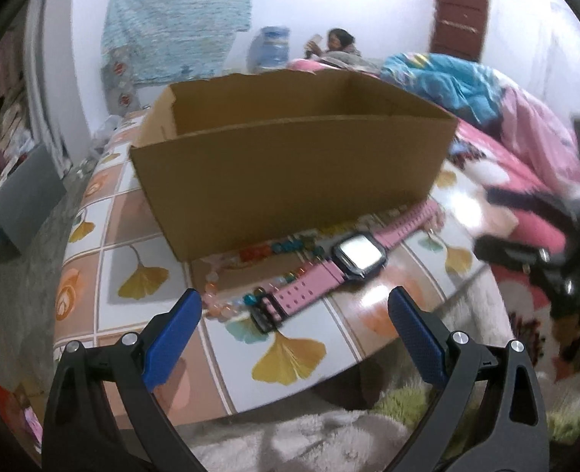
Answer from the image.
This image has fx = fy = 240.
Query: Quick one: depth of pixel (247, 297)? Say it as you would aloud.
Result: seventeen centimetres
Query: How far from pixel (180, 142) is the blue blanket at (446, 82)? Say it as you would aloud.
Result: eighty-one centimetres
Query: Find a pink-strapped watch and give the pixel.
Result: (356, 256)
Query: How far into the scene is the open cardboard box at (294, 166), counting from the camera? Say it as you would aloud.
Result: sixteen centimetres
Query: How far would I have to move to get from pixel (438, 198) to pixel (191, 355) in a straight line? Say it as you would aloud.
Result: thirty-three centimetres
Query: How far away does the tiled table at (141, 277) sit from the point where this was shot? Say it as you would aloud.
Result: eighteen centimetres
